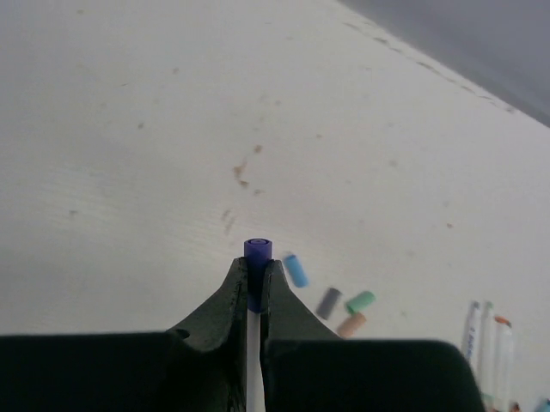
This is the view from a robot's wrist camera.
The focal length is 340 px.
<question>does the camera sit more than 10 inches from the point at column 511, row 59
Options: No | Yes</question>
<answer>Yes</answer>
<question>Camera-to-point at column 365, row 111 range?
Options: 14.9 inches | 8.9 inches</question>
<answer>14.9 inches</answer>
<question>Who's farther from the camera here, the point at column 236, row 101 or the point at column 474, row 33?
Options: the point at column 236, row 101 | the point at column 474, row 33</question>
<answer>the point at column 474, row 33</answer>
